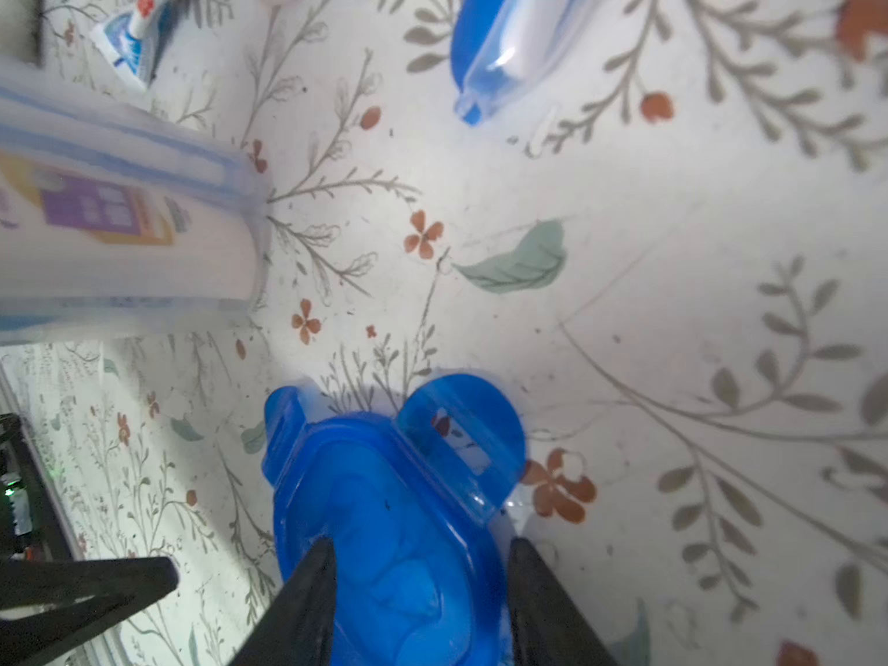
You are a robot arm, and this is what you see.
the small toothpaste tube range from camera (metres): 0.17
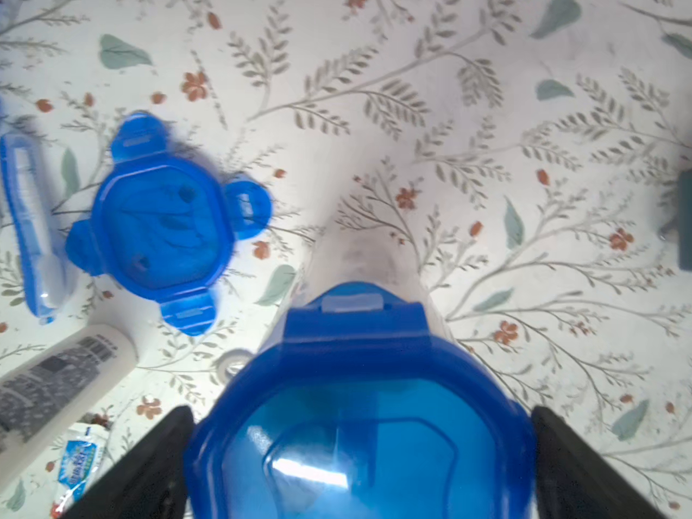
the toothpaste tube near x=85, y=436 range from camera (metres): 0.25
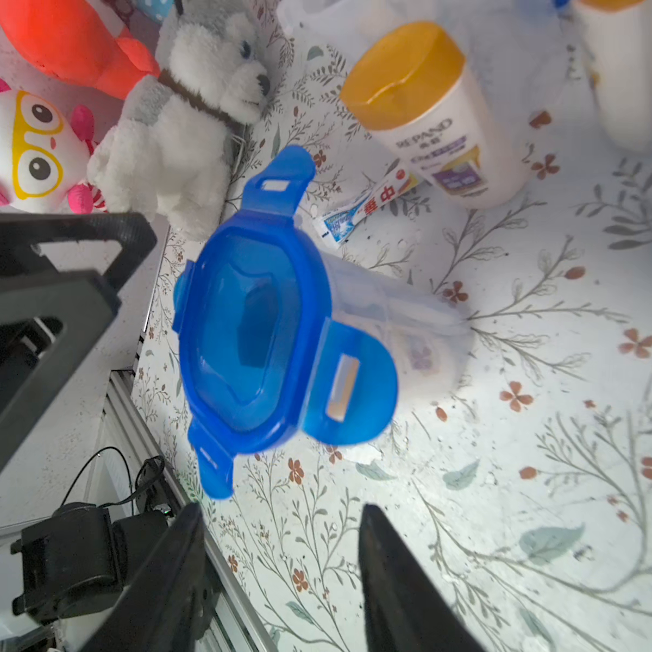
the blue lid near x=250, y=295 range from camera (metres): 0.14
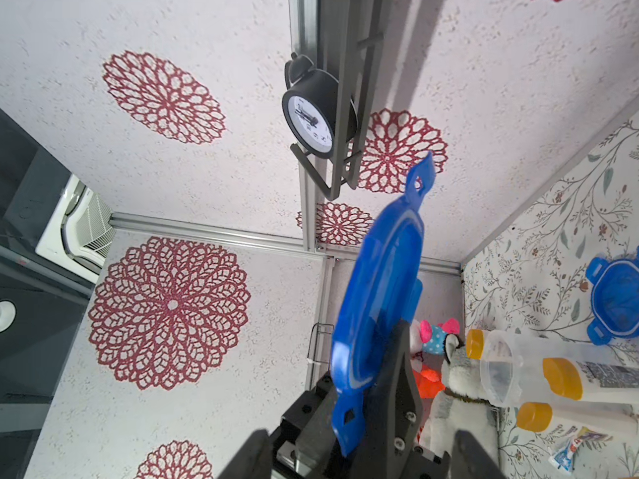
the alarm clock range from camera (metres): 0.36
